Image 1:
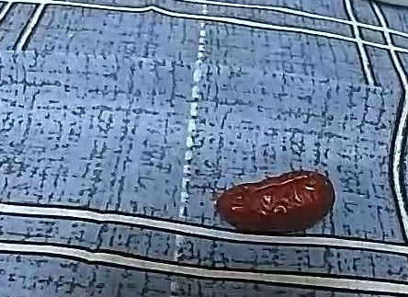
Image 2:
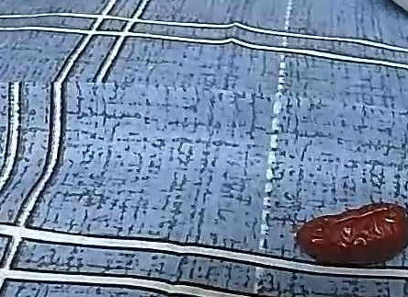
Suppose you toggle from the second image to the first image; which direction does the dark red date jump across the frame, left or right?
left
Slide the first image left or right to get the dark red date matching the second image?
right
